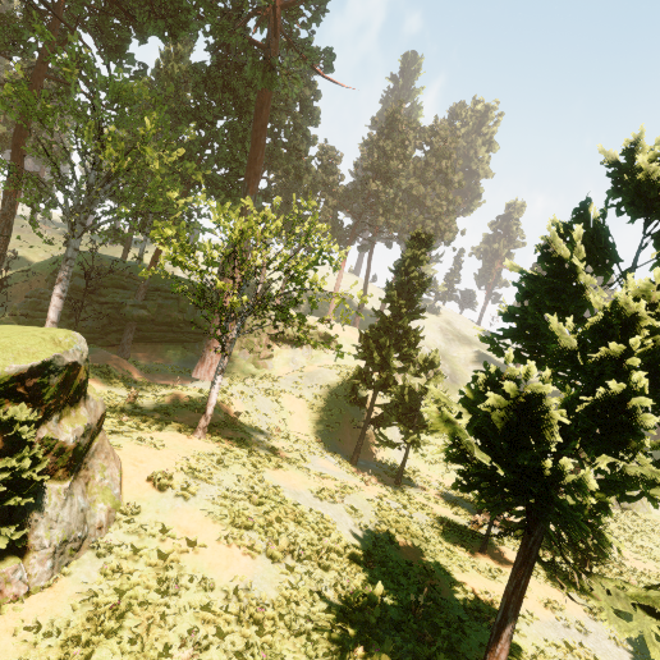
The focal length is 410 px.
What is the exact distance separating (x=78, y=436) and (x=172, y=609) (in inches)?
176

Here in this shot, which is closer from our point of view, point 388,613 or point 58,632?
point 58,632

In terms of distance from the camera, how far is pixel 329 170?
2220 inches

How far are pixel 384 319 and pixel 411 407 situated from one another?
611 centimetres

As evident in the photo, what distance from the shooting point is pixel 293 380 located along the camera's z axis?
33013mm

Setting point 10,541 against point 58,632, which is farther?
point 10,541

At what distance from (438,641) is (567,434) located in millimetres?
7734

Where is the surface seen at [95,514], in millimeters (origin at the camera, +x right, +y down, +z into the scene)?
(-5725, 4568, 9986)

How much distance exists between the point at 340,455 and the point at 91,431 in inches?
775

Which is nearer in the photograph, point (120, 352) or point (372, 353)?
point (372, 353)

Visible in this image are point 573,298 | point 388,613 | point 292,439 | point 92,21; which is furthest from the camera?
point 92,21

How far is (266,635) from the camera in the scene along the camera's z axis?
29.2 ft

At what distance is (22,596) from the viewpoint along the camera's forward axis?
7.94m

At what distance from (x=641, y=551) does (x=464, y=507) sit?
1227 cm

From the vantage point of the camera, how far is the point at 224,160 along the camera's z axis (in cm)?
3627

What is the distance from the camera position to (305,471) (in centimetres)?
1794

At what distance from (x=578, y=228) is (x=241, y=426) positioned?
19.8 meters

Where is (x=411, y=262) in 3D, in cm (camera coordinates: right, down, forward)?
(531, -421, 2659)

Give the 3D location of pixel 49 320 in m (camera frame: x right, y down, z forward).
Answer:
(-15.38, -0.39, 23.42)

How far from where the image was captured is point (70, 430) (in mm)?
9513

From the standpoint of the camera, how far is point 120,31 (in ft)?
102

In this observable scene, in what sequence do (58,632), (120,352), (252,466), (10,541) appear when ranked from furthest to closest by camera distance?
(120,352)
(252,466)
(10,541)
(58,632)

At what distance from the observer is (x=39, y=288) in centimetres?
3693
